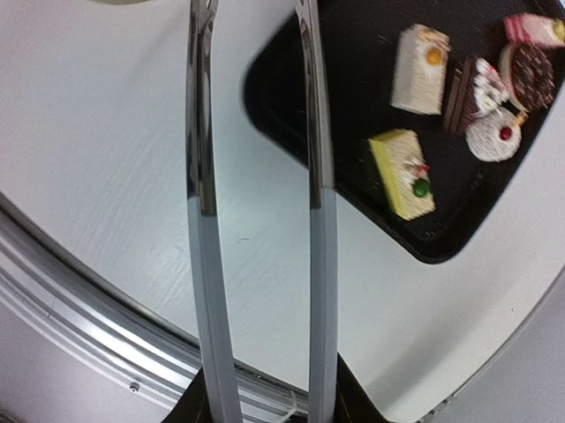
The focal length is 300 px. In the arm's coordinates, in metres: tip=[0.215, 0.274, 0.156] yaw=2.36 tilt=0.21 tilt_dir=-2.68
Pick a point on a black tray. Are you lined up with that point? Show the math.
Black tray: pixel (362, 30)
Going straight down, the gripper lands at: (260, 224)
Error right in the picture ≈ 0.084 m
Error up in the picture ≈ 0.159 m
Picture right, in the arm's axes = (cos(yaw), sin(yaw)) = (cos(2.36), sin(2.36)) = (-0.710, 0.704)
Picture up, in the arm's axes = (-sin(yaw), cos(yaw)) = (-0.704, -0.710)
Move = error right · picture right + error up · picture up = 0.084 · (-0.710, 0.704) + 0.159 · (-0.704, -0.710) = (-0.172, -0.054) m
New position = tip + move = (0.215, 0.274) + (-0.172, -0.054) = (0.043, 0.220) m
Length of the move = √((-0.172)² + (-0.054)²) = 0.180 m
Lined up (within 0.02 m)? 0.180 ≥ 0.02, so no
